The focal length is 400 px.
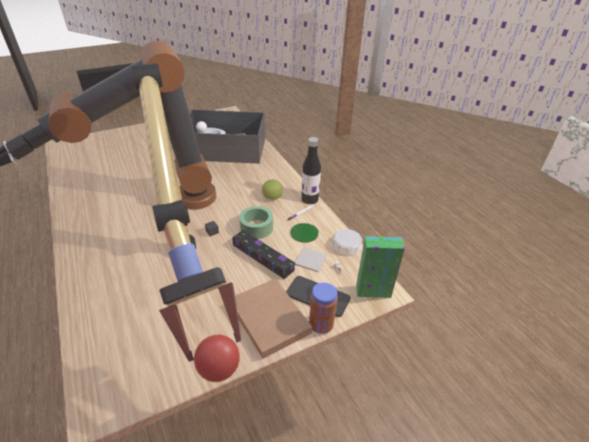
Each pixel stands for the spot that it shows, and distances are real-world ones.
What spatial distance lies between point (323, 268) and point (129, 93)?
27.98 inches

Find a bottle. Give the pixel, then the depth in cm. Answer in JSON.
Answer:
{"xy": [311, 174], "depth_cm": 129.6}

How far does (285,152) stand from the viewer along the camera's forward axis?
283.7cm

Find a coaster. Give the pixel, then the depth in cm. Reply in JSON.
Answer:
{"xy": [304, 232], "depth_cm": 125.7}

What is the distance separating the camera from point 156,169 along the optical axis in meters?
0.82

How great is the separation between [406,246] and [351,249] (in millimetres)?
1052

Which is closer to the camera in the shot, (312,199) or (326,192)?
(312,199)

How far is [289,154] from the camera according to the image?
2822 mm

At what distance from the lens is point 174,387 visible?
87.0 centimetres

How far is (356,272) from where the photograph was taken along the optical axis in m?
1.14

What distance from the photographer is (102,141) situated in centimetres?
167.5

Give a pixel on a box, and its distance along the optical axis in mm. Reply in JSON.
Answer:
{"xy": [263, 254], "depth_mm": 1136}

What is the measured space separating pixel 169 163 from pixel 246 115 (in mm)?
878

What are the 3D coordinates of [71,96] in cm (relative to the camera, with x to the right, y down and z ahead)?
(-61.6, -34.3, 111.0)

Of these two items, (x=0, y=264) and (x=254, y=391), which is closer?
(x=254, y=391)

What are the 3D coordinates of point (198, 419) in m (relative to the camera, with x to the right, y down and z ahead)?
(-0.339, 0.699, 1.424)

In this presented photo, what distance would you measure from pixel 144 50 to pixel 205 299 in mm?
680

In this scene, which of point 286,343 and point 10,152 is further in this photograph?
point 10,152

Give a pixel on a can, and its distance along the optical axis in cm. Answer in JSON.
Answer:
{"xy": [346, 242], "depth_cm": 118.3}

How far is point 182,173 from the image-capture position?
4.089 ft

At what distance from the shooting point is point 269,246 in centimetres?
116.4
